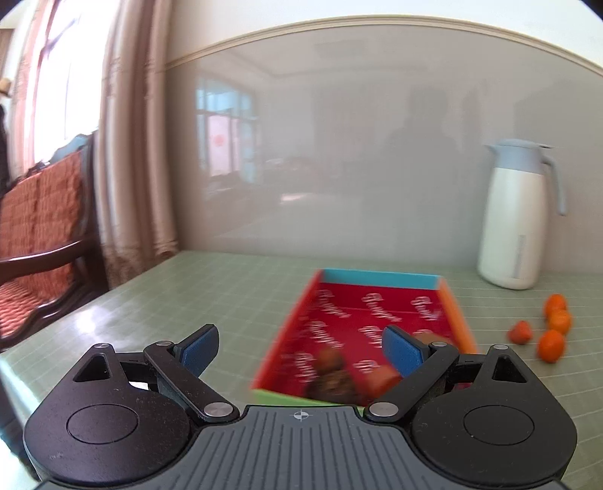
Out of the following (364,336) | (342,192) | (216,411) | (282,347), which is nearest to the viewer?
(216,411)

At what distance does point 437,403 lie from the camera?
2.34 inches

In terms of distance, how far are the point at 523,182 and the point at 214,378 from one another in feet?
1.740

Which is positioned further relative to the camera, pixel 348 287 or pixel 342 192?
pixel 342 192

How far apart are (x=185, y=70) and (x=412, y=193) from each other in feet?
2.178

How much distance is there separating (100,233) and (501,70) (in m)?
1.042

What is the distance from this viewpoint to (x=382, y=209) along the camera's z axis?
22.00 inches

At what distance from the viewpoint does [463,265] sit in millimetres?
528

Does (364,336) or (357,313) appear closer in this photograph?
(364,336)

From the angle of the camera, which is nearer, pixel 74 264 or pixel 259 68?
pixel 259 68

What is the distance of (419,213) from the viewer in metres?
0.537

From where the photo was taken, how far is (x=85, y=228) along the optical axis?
0.643 m

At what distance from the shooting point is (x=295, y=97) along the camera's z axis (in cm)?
54.0

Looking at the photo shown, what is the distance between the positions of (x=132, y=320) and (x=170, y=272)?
0.647 ft

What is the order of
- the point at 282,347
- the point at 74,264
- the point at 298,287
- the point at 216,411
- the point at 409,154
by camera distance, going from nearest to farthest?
1. the point at 216,411
2. the point at 282,347
3. the point at 298,287
4. the point at 409,154
5. the point at 74,264

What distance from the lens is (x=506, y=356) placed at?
76 mm

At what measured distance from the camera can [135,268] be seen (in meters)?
0.628

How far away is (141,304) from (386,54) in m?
0.667

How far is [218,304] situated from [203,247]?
352mm

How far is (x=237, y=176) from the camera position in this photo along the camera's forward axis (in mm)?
633

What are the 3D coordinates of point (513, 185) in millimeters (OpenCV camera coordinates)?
(358, -127, 362)

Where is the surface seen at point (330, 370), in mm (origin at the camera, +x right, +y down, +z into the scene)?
(26, 97, 234)

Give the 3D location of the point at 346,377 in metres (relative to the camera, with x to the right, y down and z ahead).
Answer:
(0.038, 0.097, 0.217)
